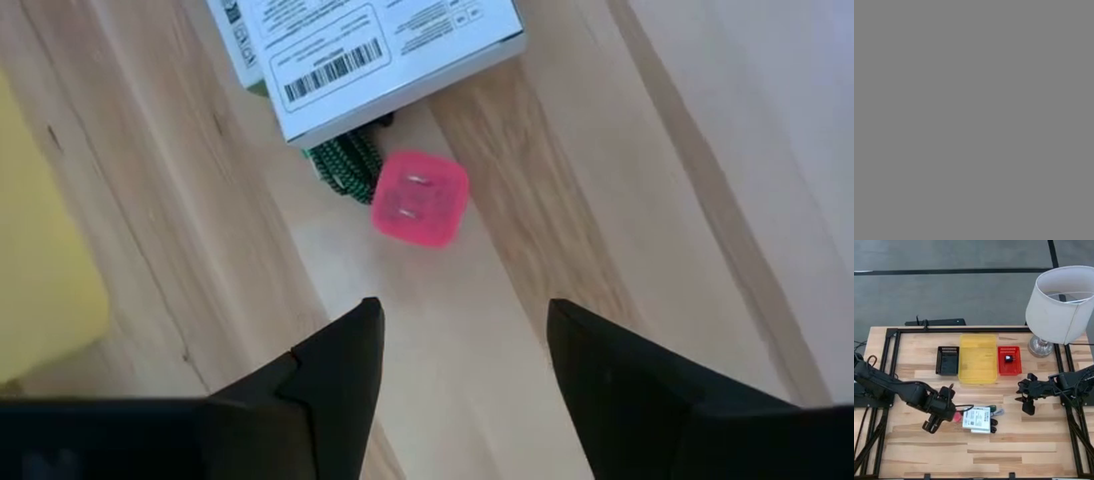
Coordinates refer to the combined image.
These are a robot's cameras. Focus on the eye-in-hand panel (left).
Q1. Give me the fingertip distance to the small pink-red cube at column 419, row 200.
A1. My estimate: 6.6cm.

